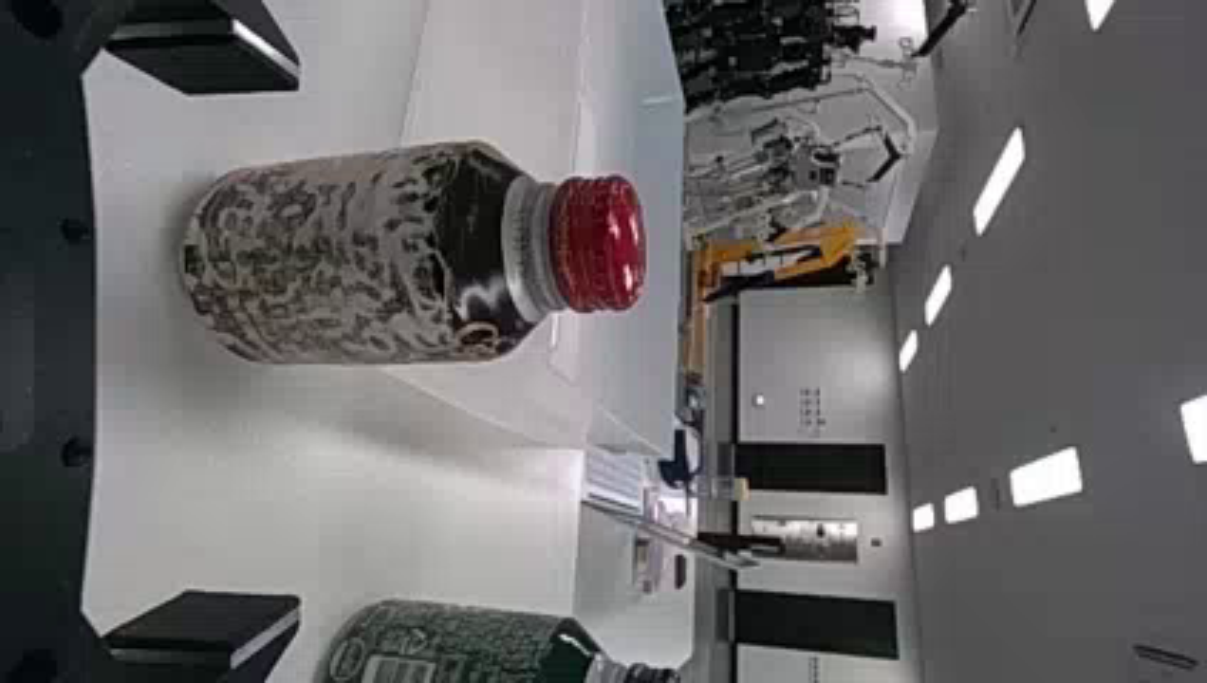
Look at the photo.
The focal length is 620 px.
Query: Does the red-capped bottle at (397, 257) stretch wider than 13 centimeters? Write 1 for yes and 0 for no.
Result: 0
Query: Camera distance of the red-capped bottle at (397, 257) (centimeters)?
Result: 15.8
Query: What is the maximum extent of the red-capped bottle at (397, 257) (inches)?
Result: 5.2
